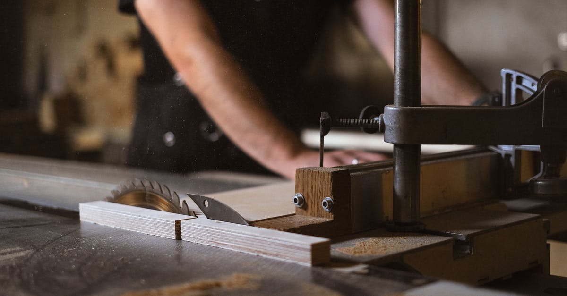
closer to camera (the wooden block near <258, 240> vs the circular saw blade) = the wooden block
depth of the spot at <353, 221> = 1.47 meters
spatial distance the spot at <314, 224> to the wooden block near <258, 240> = 0.12 meters
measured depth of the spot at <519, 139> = 1.42 meters
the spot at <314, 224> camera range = 1.41 meters
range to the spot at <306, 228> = 1.40 meters
